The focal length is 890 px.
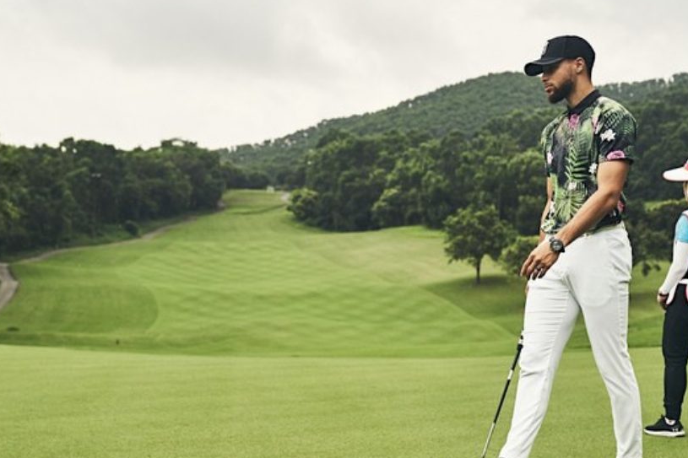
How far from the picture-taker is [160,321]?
181 feet

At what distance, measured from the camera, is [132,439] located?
282 inches

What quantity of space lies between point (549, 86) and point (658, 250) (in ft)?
202

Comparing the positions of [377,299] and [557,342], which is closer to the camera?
[557,342]

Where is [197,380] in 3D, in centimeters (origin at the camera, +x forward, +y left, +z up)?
(1168, 191, -199)

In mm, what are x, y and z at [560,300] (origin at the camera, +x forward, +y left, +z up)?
(5363, -1306, -434)

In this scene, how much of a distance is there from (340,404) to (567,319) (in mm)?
4289

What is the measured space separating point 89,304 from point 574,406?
183 feet

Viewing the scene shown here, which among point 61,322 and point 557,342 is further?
point 61,322

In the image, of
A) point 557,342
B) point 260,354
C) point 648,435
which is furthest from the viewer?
point 260,354

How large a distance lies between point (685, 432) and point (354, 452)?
3.01m

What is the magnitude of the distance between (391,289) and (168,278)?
66.6 ft

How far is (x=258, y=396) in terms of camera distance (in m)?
9.94

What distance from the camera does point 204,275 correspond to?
79531 mm

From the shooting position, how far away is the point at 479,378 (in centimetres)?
1230

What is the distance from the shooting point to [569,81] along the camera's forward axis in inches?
215

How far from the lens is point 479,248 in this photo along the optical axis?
68266 mm

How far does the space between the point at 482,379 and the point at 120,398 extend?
4938 millimetres

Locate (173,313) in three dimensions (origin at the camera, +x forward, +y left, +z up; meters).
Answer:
(57.92, 11.01, -5.47)

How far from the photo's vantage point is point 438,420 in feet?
27.0

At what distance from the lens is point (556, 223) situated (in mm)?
5476

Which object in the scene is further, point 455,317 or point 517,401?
point 455,317

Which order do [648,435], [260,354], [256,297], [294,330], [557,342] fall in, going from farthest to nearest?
[256,297] → [294,330] → [260,354] → [648,435] → [557,342]
